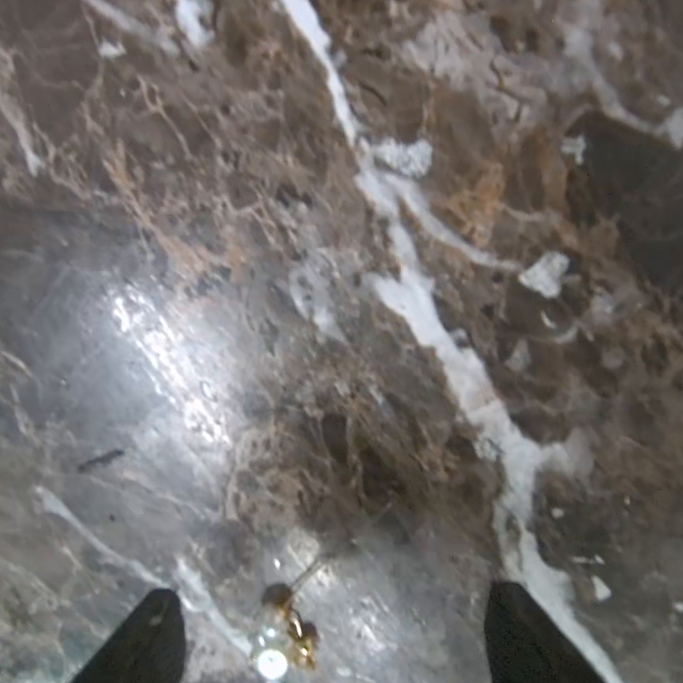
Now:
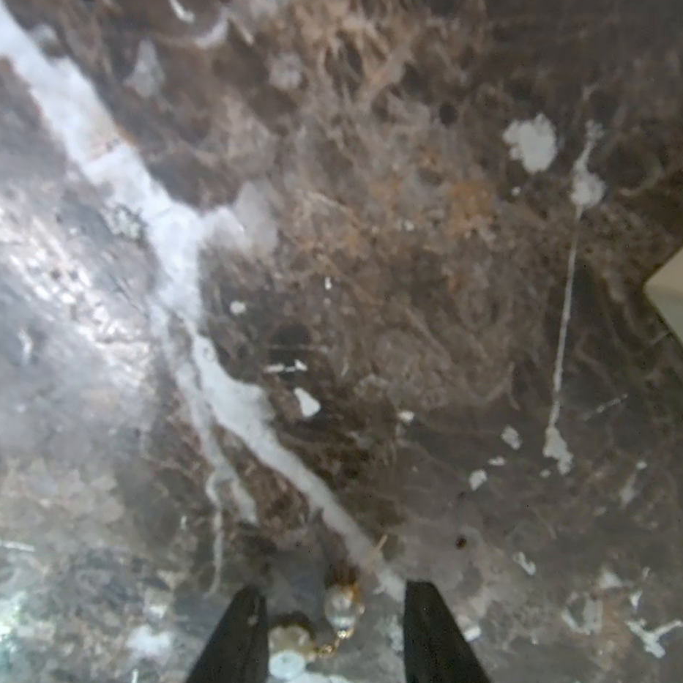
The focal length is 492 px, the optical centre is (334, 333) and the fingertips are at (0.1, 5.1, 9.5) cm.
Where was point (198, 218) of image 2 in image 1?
[539, 449]
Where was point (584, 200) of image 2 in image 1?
out of view
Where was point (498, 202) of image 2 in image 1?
out of view
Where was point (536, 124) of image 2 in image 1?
out of view
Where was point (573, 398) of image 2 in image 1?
out of view
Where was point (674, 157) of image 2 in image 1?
out of view
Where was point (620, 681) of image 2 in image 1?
out of view
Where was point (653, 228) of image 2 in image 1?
out of view
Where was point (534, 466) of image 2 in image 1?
out of view
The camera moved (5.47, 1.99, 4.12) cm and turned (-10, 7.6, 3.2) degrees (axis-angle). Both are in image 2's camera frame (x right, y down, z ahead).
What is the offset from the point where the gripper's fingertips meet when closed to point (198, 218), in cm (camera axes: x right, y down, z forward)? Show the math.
In image 1: (539, 449)
Lens distortion: small
Corrected for the turn = (539, 449) rotated by (10, -7.6, -3.2) degrees = (466, 349)
Parallax in x = 466 − 198 = 268 px
Pixels from centre = 466 − 334 = 132 px
Depth = (focal length × move right − pixels from centre × move ahead) / parallax = (492 × 5.47 − 132 × 4.12) / 268 = (2691.24 − 543.84) / 268 = 2147.4 / 268 = 8.0 cm
Right of the camera ≈ -2.2 cm
Down from the camera ≈ -1.7 cm
Offset = (right, down, depth) − fingertips = (-2.2, -1.7, 8.0) − (0.1, 5.1, 9.5) = (-2.3, -6.8, -1.5) cm
Would the fingertips close on that exact spot? no
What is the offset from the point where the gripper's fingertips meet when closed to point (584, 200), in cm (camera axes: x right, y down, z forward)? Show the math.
In image 1: out of view, so can't triangulate
Depth by eye ≈ 8.6 cm
Right of the camera = (x − centre x) × depth / focal length = (584 − 334) × 8.6 / 492 = 4.4 cm
Down from the camera = (y − centre y) × depth / focal length = (200 − 333) × 8.6 / 492 = -2.3 cm
Offset = (right, down, depth) − fingertips = (4.4, -2.3, 8.6) − (0.1, 5.1, 9.5) = (4.3, -7.4, -0.9) cm
Would the fingertips close on that exact spot? no
